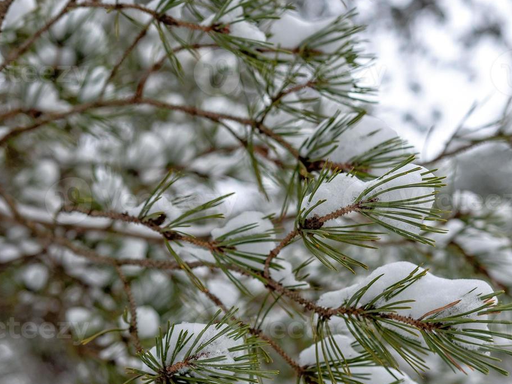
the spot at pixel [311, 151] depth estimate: 47.6 cm
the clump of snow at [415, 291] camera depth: 37.4 cm
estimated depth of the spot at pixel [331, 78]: 47.9 cm
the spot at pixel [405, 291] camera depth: 37.6 cm
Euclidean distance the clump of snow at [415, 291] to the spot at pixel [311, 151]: 15.9 cm
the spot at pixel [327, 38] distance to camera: 50.0 cm
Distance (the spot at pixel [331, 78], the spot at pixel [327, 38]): 4.5 cm
